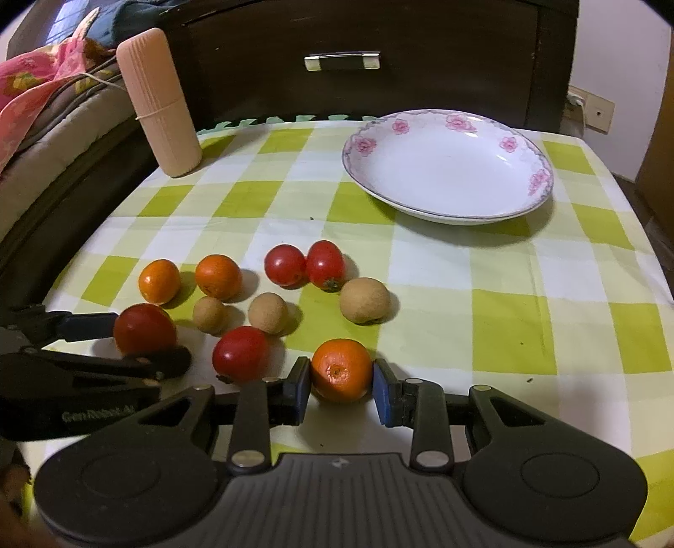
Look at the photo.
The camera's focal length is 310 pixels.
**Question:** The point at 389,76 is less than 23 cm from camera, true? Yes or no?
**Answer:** No

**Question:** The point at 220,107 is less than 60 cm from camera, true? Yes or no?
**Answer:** Yes

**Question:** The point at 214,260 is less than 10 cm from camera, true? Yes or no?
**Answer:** No

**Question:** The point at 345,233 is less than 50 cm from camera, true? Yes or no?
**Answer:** Yes

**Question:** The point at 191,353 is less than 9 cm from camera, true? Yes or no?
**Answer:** No

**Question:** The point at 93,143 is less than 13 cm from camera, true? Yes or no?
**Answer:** No

